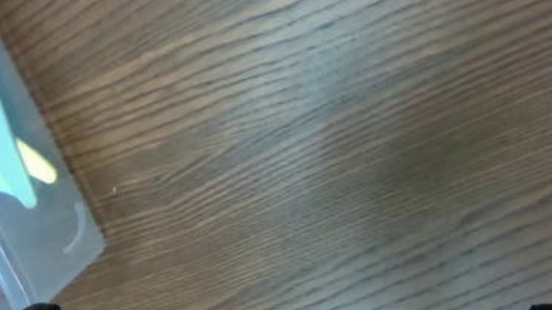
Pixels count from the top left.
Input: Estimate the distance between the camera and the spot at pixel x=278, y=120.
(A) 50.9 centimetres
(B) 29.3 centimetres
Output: B
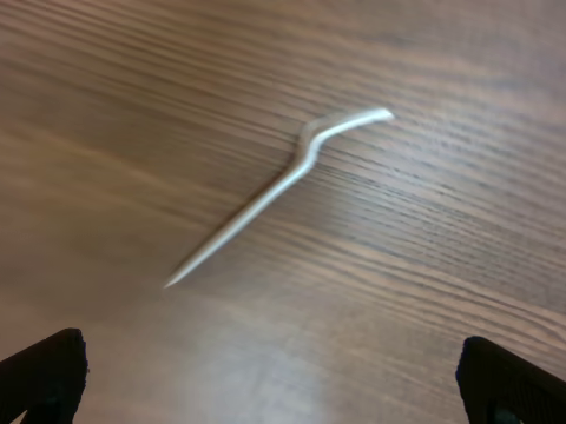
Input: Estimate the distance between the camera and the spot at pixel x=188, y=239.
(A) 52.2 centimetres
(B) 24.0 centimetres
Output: B
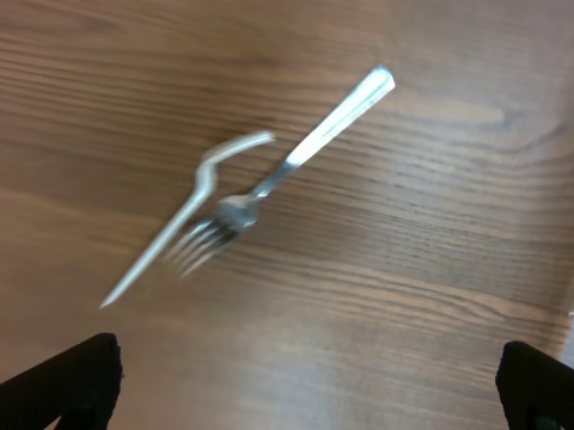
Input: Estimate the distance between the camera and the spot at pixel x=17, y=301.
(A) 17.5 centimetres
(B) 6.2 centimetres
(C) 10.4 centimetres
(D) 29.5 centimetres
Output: D
